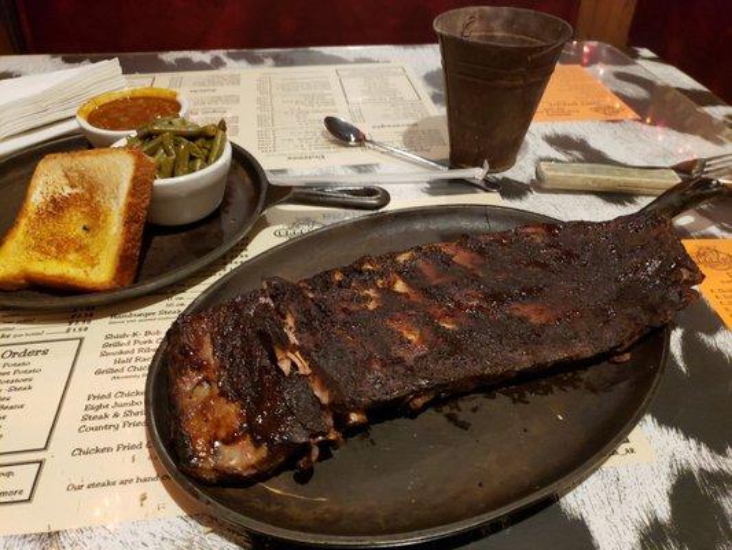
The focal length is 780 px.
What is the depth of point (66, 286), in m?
0.475
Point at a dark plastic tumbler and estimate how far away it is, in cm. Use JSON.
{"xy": [495, 77], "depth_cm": 55.3}
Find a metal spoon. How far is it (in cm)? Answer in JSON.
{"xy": [364, 140], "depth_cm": 65.3}
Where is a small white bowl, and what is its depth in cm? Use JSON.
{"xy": [188, 193], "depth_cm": 51.2}
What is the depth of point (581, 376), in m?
0.438
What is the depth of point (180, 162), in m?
0.530
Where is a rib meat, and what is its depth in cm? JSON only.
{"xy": [411, 333], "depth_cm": 42.1}
